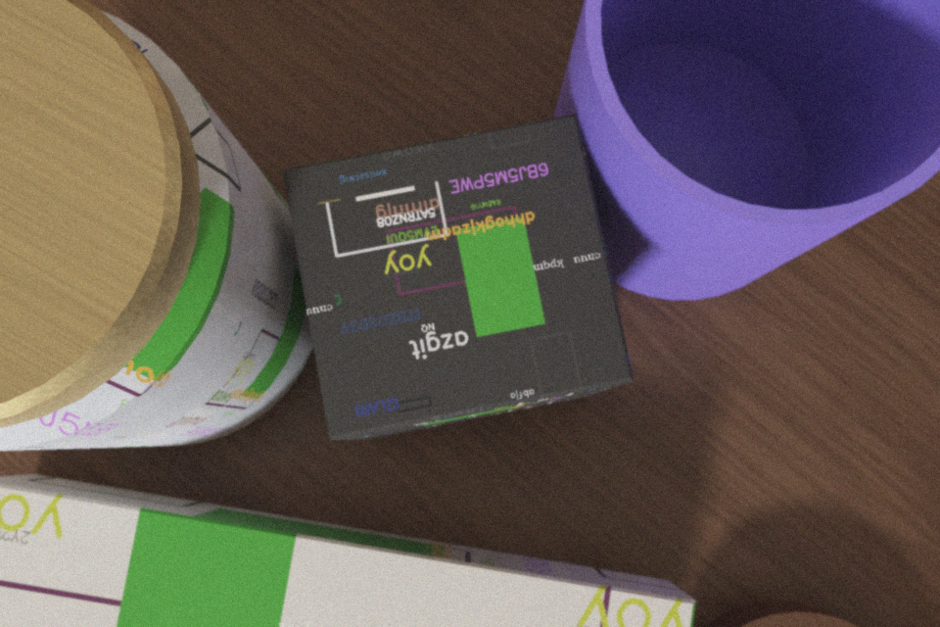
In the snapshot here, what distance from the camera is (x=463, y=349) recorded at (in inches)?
8.37

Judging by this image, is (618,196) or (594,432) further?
(594,432)

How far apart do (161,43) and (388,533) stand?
0.532 ft

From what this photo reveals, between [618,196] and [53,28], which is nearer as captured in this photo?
[53,28]

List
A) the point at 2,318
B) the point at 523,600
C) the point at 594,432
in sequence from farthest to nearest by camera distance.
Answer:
the point at 594,432 → the point at 523,600 → the point at 2,318

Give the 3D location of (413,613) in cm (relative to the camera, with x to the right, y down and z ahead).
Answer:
(-1.4, 7.4, 24.9)

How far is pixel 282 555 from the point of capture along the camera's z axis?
25.0 centimetres

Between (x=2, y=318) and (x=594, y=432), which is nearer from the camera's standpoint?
(x=2, y=318)

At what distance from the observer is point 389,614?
0.249m

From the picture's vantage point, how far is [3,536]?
0.251 metres

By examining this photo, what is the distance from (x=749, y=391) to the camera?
29.3 cm

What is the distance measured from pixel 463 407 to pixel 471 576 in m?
0.060

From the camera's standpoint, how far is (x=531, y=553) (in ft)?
0.942

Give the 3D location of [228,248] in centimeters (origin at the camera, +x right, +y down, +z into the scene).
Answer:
(-4.3, -1.2, 18.0)

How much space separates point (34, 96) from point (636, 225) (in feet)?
0.425

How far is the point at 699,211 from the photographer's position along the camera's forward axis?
0.197m

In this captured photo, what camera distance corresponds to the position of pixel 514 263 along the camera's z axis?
0.704 ft

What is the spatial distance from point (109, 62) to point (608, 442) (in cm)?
18.0

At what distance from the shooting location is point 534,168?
21.7 centimetres

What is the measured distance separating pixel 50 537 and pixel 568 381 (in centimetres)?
13.8

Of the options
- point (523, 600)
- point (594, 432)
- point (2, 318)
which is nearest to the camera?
point (2, 318)

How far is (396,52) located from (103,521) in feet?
0.518

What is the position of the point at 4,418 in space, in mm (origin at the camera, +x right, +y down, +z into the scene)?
(-73, 16, 158)
